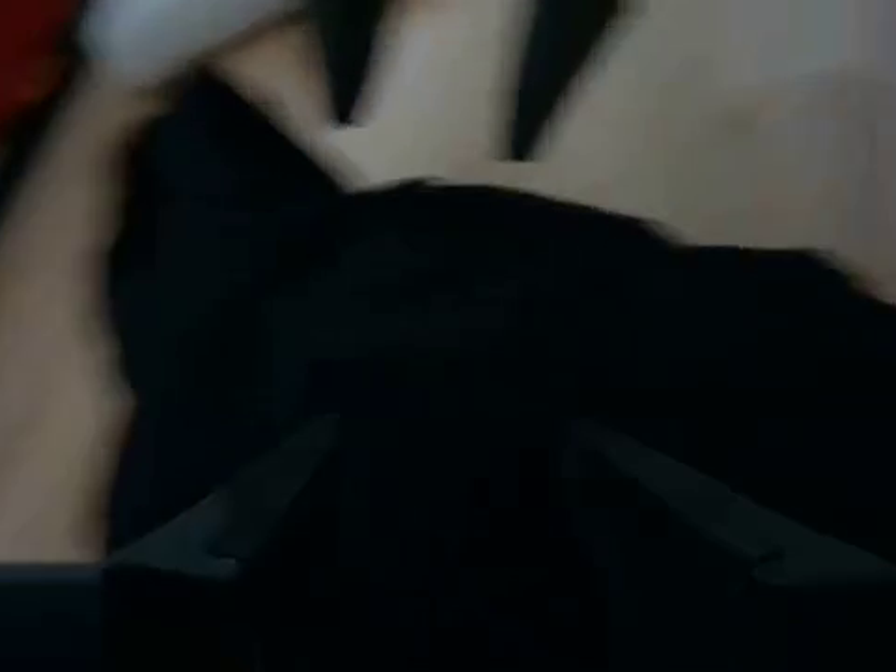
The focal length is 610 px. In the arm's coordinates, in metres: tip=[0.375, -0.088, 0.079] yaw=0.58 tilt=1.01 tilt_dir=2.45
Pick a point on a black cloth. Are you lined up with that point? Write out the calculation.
Black cloth: at (551, 320)
Where the gripper would land if it went straight down: (527, 516)
Offset right in the image ≈ 0.014 m
Offset up in the image ≈ 0.048 m
Image right, in the arm's axes = (cos(yaw), sin(yaw)) = (cos(0.58), sin(0.58)) = (0.836, 0.548)
Image up, in the arm's axes = (-sin(yaw), cos(yaw)) = (-0.548, 0.836)
Move = offset right × image right + offset up × image up = 0.014 × (0.836, 0.548) + 0.048 × (-0.548, 0.836) = (-0.015, 0.048) m
Target = tip + move = (0.375, -0.088) + (-0.015, 0.048) = (0.360, -0.040) m
Distance to move = √((-0.015)² + 0.048²) = 0.050 m
Lined up (within 0.02 m)? 0.050 ≥ 0.02, so no
